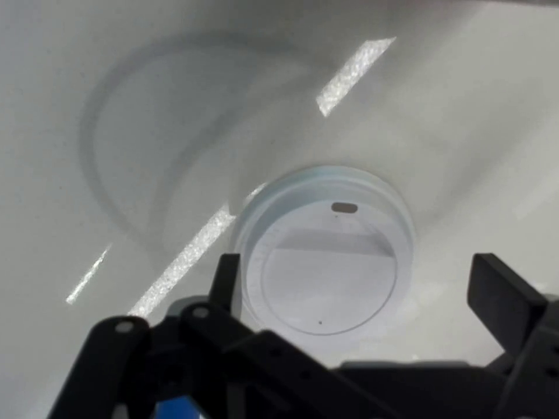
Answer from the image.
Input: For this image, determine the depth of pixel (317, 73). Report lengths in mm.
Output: 176 mm
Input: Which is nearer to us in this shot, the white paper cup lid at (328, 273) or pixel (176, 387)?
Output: pixel (176, 387)
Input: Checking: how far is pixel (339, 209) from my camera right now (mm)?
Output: 200 mm
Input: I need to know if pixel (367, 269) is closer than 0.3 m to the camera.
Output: yep
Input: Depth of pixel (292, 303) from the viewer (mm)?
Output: 218 mm
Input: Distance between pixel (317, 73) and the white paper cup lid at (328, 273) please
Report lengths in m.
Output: 0.096 m
